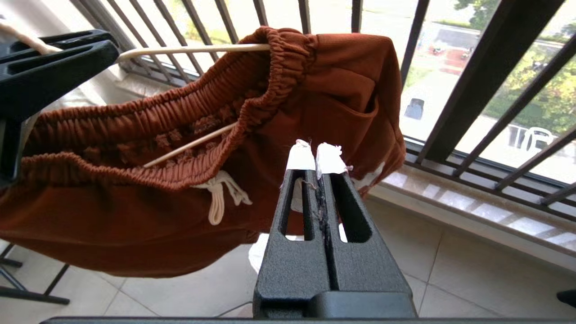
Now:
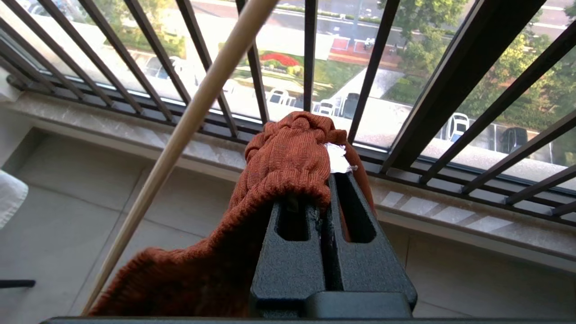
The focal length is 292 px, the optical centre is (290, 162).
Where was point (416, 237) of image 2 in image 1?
[449, 232]
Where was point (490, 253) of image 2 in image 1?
[526, 257]
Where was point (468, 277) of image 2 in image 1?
[498, 277]
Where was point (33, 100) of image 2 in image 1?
[133, 80]
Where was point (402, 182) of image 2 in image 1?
[437, 174]
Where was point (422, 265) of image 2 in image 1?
[452, 258]
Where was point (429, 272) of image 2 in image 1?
[458, 265]
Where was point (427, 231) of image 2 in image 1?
[460, 225]
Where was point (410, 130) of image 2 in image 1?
[441, 122]
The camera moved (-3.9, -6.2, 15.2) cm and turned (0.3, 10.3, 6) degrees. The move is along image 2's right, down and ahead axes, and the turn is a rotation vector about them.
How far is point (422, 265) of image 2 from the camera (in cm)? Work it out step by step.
Same point in image 1: (452, 258)
Lens distortion: small
Without the rotation = (452, 258) rotated by (-0.3, -10.3, -6) degrees = (397, 239)
Shift in y = 239 - 265 = -26 px
Pixels from centre = 239 - 162 = 77 px
Depth = (focal length · move down - pixels from centre · move ahead) / shift = (292 · (-6.2) - 77 · 15.2) / (-26) = (-1810.4 - 1170.4) / (-26) = -2980.8 / (-26) = 114.6 cm
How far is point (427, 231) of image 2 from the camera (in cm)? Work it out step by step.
Same point in image 1: (460, 225)
Lens distortion: small
Without the rotation = (460, 225) rotated by (-0.3, -10.3, -6) degrees = (401, 207)
Shift in x = 401 - 427 = -26 px
Pixels from centre = 401 - 290 = 111 px
Depth = (focal length · move right - pixels from centre · move ahead) / shift = (292 · (-3.9) - 111 · 15.2) / (-26) = (-1138.8 - 1687.2) / (-26) = -2826 / (-26) = 108.7 cm
